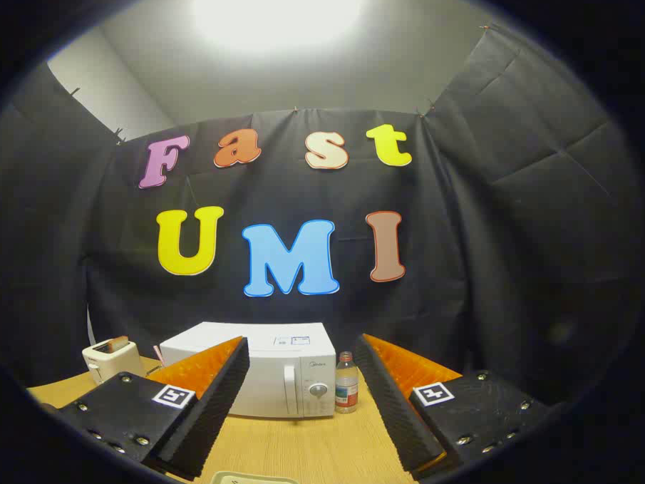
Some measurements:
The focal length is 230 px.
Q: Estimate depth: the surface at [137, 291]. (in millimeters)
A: ~735 mm
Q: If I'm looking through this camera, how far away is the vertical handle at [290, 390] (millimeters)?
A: ~378 mm
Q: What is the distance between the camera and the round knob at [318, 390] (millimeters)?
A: ~388 mm
